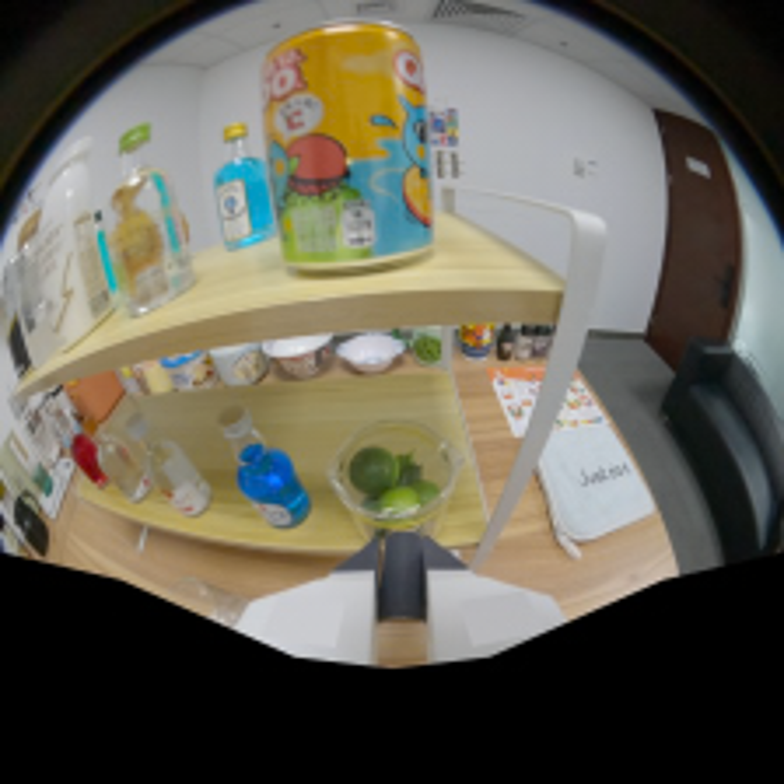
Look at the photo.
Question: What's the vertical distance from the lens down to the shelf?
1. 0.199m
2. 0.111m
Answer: 1.

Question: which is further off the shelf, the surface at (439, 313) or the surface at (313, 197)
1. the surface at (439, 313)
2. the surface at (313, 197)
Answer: 2.

